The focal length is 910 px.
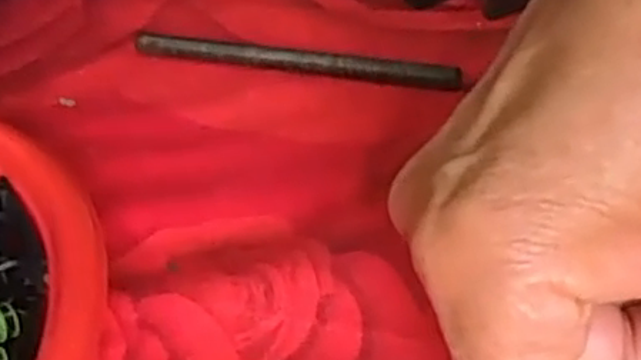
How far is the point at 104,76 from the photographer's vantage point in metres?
0.37

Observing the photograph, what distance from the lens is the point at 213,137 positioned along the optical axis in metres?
0.33

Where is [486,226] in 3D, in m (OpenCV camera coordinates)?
(0.027, 0.008, 0.148)

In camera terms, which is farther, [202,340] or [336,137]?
[336,137]

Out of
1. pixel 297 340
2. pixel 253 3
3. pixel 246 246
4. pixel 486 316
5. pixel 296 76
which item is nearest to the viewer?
pixel 486 316

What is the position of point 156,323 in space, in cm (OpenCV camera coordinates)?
(-4.4, 3.8, 24.8)

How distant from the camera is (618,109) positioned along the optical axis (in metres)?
0.15

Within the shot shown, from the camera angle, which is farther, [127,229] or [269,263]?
[127,229]

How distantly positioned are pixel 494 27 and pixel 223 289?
0.19 meters

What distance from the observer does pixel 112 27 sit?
410 millimetres

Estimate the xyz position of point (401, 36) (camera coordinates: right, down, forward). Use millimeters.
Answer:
(35, -61, 386)

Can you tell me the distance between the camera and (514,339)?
0.493 feet

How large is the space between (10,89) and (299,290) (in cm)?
17.5

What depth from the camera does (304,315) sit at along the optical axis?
24.4 centimetres

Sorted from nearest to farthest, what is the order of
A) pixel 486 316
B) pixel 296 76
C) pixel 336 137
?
1. pixel 486 316
2. pixel 336 137
3. pixel 296 76

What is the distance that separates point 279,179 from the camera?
301 millimetres

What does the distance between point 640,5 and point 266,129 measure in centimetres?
19.4

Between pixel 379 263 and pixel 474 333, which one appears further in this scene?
pixel 379 263

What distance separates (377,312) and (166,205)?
8.7 cm

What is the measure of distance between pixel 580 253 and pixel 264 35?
261 millimetres

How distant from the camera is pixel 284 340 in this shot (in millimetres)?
240

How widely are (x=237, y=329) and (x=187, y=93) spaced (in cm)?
13.8

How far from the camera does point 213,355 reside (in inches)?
9.43
